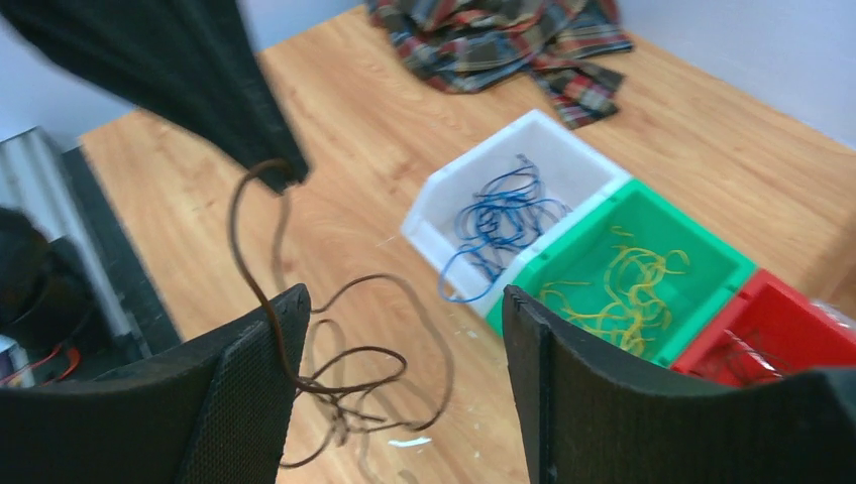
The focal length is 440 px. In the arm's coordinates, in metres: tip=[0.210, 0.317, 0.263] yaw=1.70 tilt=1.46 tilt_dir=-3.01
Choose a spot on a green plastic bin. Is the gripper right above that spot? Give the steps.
Green plastic bin: pixel (729, 267)
Spot straight below the gripper: (422, 433)
Gap right in the picture ≈ 0.250 m
Gap up in the picture ≈ 0.110 m
Picture right, in the arm's axes = (cos(yaw), sin(yaw)) = (cos(1.70), sin(1.70)) = (-0.129, 0.992)
Picture up, in the arm's axes = (-sin(yaw), cos(yaw)) = (-0.992, -0.129)
Move = gap right × picture right + gap up × picture up = 0.250 × (-0.129, 0.992) + 0.110 × (-0.992, -0.129) = (-0.141, 0.234) m
New position = tip + move = (0.210, 0.317) + (-0.141, 0.234) = (0.069, 0.551) m
Distance to move = √((-0.141)² + 0.234²) = 0.273 m
Lined up (within 0.02 m)? 0.273 ≥ 0.02, so no
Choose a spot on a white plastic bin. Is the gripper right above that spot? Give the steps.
White plastic bin: pixel (580, 175)
Spot straight below the gripper: (422, 433)
Gap right in the picture ≈ 0.156 m
Gap up in the picture ≈ 0.223 m
Picture right, in the arm's axes = (cos(yaw), sin(yaw)) = (cos(1.70), sin(1.70)) = (-0.129, 0.992)
Picture up, in the arm's axes = (-sin(yaw), cos(yaw)) = (-0.992, -0.129)
Move = gap right × picture right + gap up × picture up = 0.156 × (-0.129, 0.992) + 0.223 × (-0.992, -0.129) = (-0.241, 0.126) m
New position = tip + move = (0.210, 0.317) + (-0.241, 0.126) = (-0.031, 0.443) m
Distance to move = √((-0.241)² + 0.126²) = 0.272 m
Lined up (within 0.02 m)? 0.272 ≥ 0.02, so no
